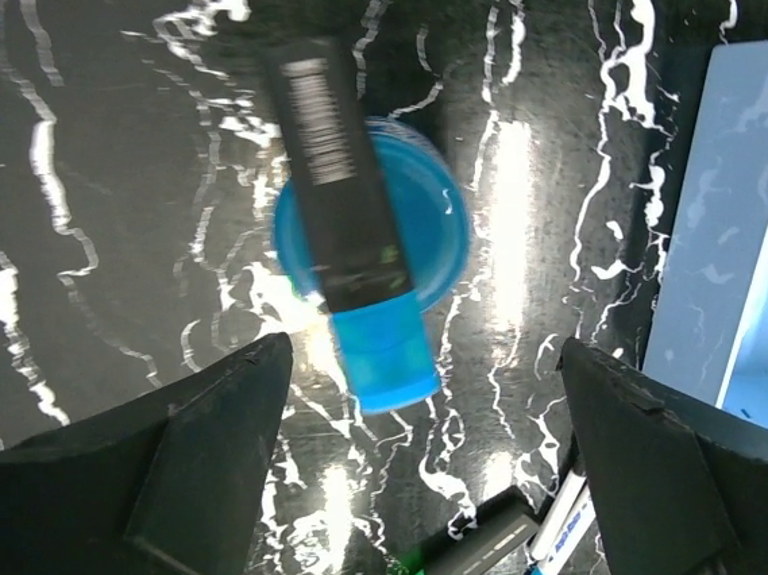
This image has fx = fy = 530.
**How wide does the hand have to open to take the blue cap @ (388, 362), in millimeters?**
25 millimeters

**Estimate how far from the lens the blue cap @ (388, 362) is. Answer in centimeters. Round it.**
15 centimeters

